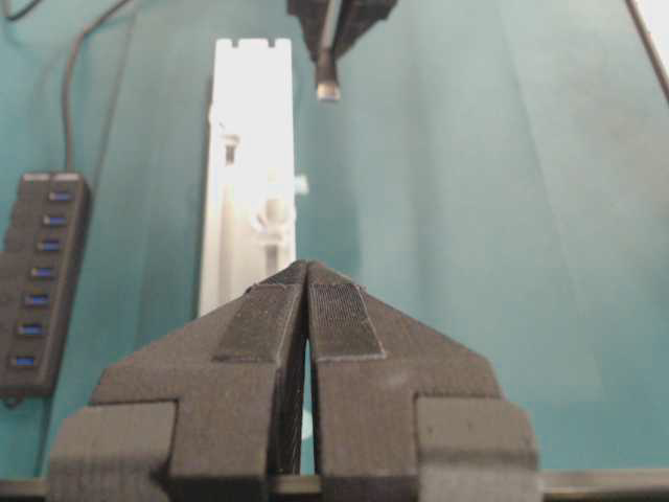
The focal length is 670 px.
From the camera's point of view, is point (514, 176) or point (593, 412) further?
point (514, 176)

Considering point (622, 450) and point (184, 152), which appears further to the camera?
point (184, 152)

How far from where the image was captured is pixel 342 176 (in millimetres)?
502

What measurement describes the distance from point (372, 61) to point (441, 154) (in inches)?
4.63

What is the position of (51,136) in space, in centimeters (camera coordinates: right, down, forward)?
(-20.9, -8.6, 51.3)

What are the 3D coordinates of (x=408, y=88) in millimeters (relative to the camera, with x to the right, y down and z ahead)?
(72, -134, 559)

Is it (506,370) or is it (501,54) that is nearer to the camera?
(506,370)

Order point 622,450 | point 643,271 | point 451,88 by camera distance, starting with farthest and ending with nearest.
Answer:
point 451,88 > point 643,271 > point 622,450

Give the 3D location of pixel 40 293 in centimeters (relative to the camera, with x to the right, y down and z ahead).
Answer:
(-17.7, 2.9, 41.8)

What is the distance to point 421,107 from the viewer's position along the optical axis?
547 millimetres

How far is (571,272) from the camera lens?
18.08 inches

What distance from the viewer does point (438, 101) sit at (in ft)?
1.81

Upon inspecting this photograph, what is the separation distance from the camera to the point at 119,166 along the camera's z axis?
0.50 metres

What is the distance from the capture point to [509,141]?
0.53m

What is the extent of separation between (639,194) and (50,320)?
0.43 metres

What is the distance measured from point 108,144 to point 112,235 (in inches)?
3.44

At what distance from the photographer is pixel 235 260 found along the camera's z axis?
1.428ft

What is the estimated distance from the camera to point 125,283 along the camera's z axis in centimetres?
44.0

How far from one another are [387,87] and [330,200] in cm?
13.2

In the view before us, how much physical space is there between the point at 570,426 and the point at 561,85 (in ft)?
1.01

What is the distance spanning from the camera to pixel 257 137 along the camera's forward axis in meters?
0.50

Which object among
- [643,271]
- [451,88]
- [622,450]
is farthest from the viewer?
[451,88]

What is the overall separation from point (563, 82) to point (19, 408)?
489 millimetres
